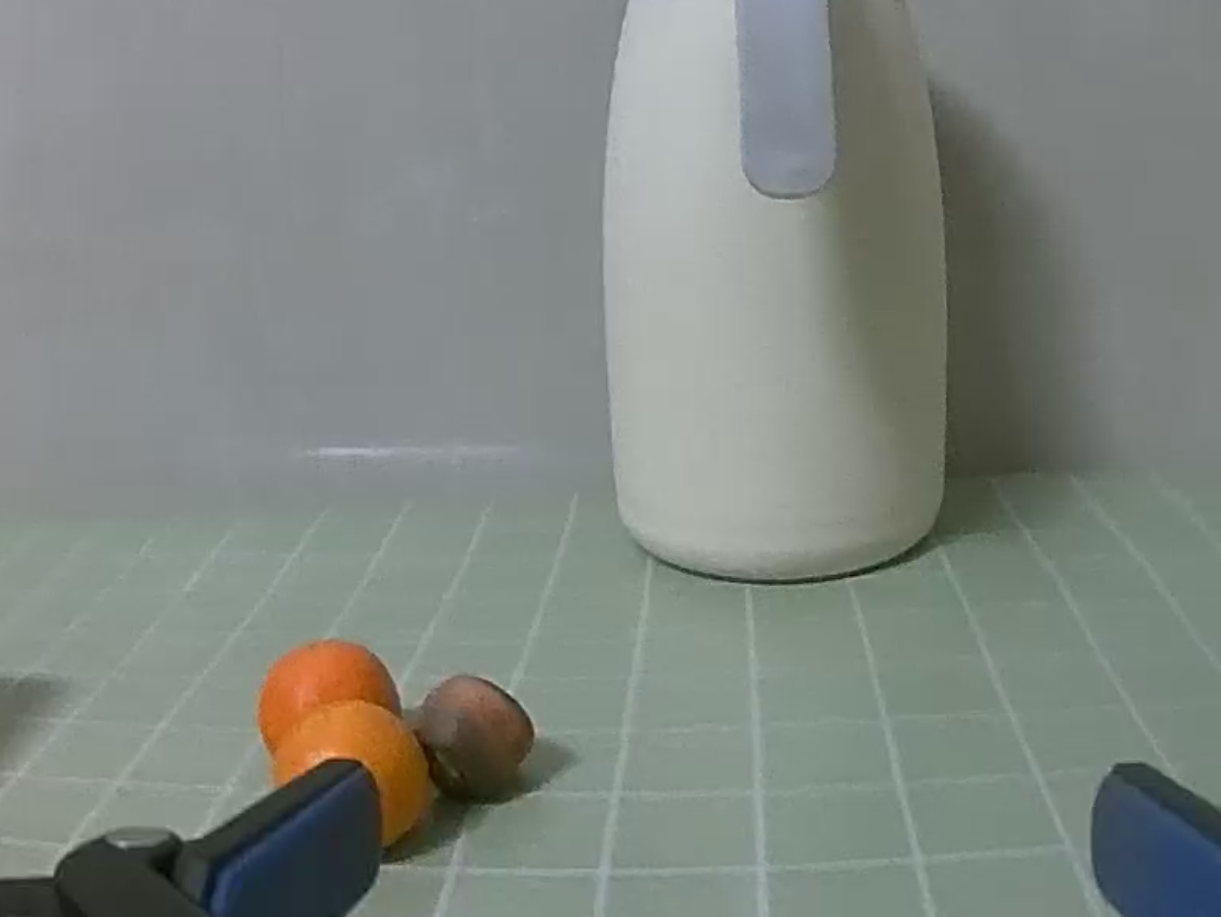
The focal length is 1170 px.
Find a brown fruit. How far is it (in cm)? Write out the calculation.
Position in the image: (479, 730)
Edges: (448, 677), (504, 794)
Size in pixels = √((504 - 448)² + (794 - 677)²) = 130 px
Real size ≈ 3.3 cm
Depth = focal length × real size / size in pixels = 1170 × 3.3 / 130 = 29.7 cm
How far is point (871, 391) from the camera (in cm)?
39.3
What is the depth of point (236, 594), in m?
0.41
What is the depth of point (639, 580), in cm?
41.8
